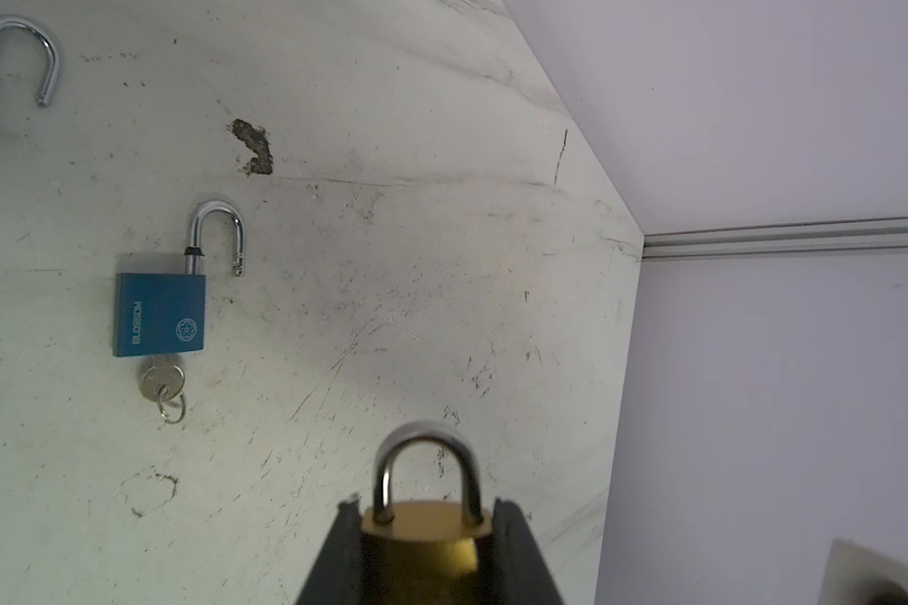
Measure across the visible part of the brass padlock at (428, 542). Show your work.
Real span ≈ 2.2 cm
Opposite edges: (362, 542), (491, 542)
Apparent span = 491 - 362 = 129 px
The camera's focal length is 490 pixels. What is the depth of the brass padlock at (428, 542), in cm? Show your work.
Depth = focal length · real span / apparent span = 490 · 2.2 / 129 = 8.4 cm
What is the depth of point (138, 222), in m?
0.229
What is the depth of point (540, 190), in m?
0.514
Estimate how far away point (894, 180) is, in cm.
55.3
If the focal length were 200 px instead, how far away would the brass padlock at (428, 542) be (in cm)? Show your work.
Depth = focal length · real span / apparent span = 200 · 2.2 / 129 = 3.4 cm
